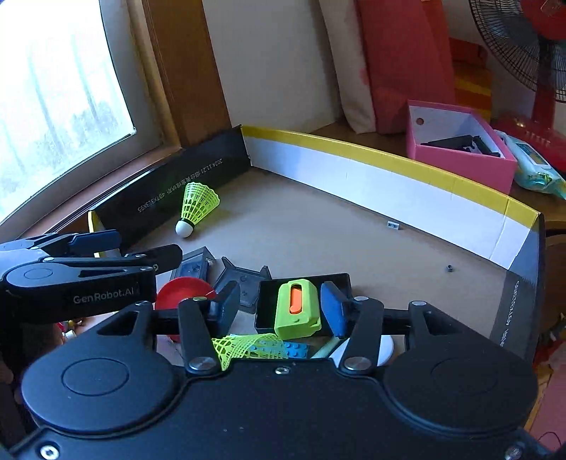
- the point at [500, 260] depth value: 233 millimeters
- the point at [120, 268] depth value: 125 millimeters
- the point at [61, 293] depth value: 89 millimeters
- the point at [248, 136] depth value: 477 millimeters
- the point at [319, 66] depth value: 571 millimeters
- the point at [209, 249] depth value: 359 millimeters
